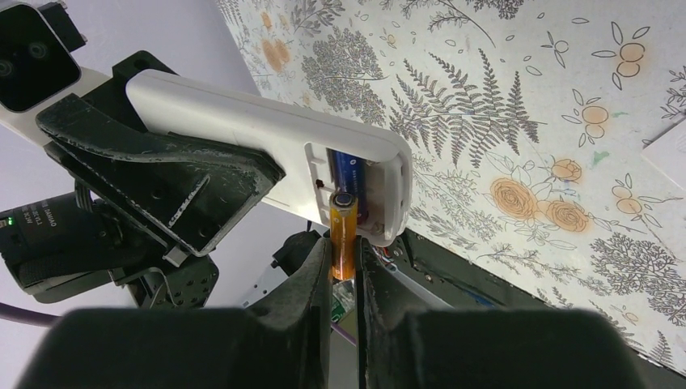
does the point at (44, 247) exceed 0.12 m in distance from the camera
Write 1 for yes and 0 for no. 1
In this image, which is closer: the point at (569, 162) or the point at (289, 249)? the point at (569, 162)
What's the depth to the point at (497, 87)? 0.228 m
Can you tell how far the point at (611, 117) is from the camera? 0.183 m
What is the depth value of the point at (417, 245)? 0.461 m
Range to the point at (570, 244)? 0.256 m
